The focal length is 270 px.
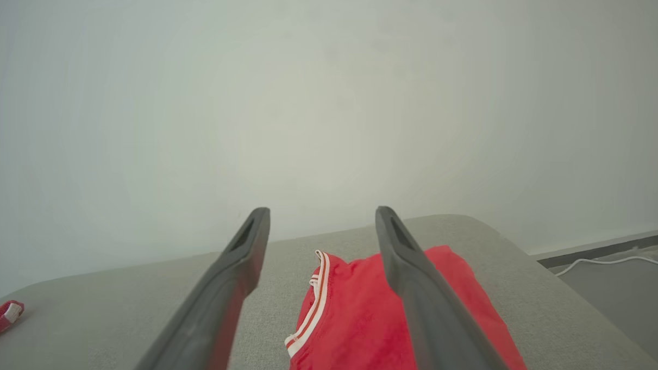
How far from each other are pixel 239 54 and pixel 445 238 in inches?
22.00

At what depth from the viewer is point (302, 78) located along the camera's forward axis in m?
0.60

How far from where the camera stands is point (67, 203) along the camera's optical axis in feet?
2.18

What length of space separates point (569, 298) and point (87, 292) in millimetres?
735

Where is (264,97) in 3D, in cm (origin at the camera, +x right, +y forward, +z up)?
(-14.6, 60.6, 19.8)

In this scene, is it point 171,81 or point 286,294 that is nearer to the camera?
point 286,294

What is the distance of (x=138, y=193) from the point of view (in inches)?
26.08

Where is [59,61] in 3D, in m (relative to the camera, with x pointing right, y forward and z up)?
(-0.606, 0.569, 0.278)

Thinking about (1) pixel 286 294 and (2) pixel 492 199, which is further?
(2) pixel 492 199

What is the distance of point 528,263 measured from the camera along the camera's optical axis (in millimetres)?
364

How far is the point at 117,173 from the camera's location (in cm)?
64.6

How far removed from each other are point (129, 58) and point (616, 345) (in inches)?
35.76

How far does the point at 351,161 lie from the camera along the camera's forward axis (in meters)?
0.65

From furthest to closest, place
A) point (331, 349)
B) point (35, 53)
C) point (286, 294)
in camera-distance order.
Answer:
point (35, 53)
point (286, 294)
point (331, 349)

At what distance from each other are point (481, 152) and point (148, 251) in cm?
90.2

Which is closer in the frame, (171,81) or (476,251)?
(476,251)

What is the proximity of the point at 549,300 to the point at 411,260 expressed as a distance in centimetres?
33.5

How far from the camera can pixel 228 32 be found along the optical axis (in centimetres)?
56.8

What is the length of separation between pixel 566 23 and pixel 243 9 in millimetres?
724

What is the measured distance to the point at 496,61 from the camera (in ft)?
1.96

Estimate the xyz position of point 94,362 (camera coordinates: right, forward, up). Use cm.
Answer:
(-28.4, 30.6, -21.5)

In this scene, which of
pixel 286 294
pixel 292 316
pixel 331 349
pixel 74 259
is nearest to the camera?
pixel 331 349

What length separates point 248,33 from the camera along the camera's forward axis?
1.870ft
